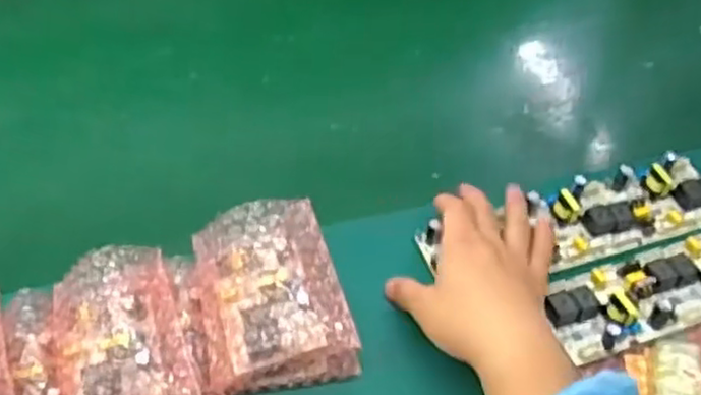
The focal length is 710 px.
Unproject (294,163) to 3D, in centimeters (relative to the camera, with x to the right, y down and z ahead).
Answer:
(-5.1, -3.1, 64.2)

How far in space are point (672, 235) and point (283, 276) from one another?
30.6 cm

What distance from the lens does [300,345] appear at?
17.41 inches

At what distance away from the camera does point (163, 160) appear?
650 millimetres

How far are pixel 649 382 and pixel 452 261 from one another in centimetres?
14.7

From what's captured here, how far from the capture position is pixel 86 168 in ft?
2.10

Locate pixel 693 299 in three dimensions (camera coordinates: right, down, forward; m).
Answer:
(0.237, 0.071, 0.505)

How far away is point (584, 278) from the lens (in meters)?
0.52

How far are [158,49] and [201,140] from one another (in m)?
0.16

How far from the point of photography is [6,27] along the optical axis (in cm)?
78.1

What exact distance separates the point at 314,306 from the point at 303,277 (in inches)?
0.82

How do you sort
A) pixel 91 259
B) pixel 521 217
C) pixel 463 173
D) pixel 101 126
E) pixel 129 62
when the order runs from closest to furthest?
pixel 91 259 < pixel 521 217 < pixel 463 173 < pixel 101 126 < pixel 129 62

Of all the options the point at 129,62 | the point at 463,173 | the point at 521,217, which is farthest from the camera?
the point at 129,62

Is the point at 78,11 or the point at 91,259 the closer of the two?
the point at 91,259

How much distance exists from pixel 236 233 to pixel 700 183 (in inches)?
14.39

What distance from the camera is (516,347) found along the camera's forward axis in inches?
15.99

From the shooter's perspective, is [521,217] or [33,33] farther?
[33,33]

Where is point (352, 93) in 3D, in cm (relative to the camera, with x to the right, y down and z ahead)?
(0.1, -10.2, 69.9)

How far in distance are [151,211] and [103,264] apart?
17.9 cm

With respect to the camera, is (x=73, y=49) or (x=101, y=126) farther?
(x=73, y=49)

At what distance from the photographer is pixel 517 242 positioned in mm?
493

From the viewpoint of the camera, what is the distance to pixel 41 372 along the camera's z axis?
1.434ft

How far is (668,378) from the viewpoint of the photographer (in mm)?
449
